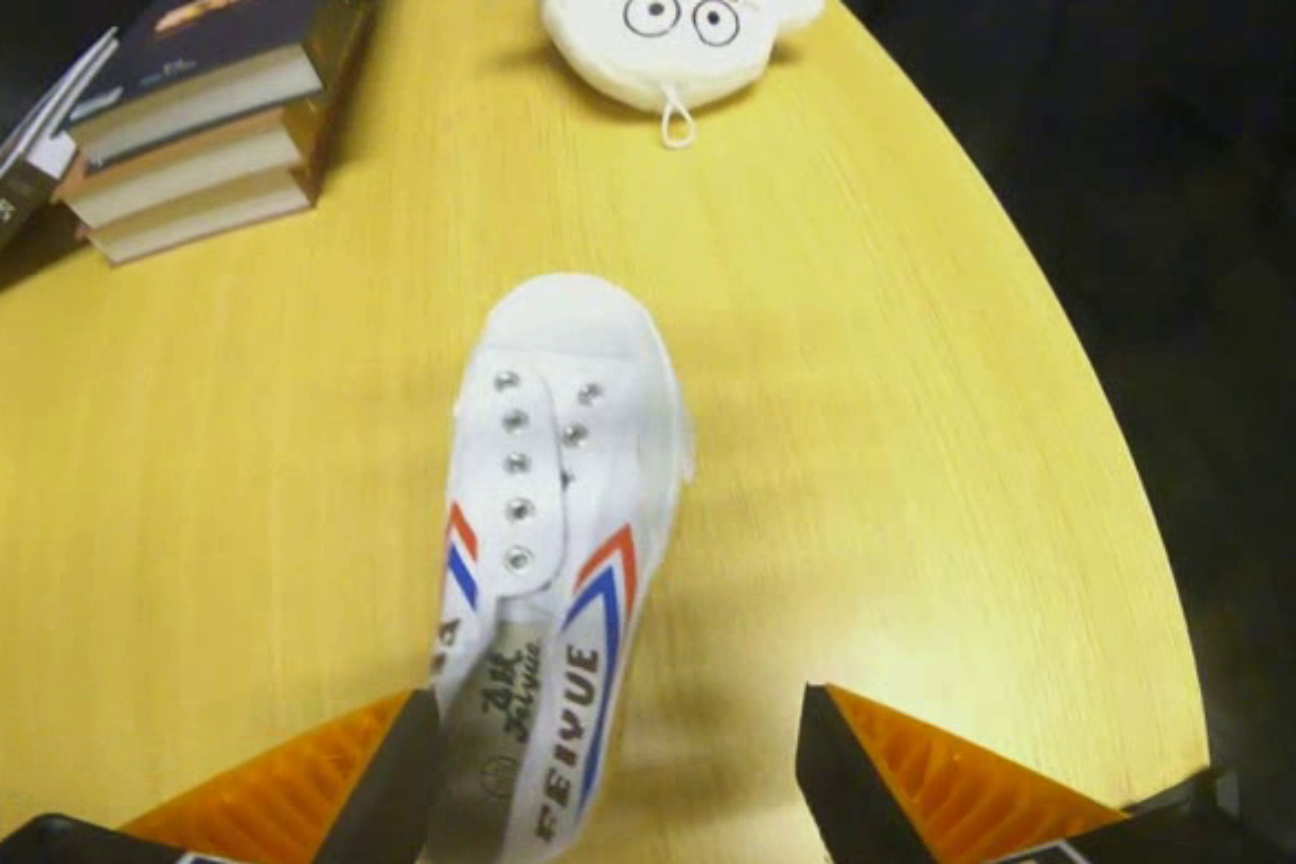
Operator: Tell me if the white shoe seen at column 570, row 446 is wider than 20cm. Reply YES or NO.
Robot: NO
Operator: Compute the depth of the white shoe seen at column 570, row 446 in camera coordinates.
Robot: approx. 25.5cm
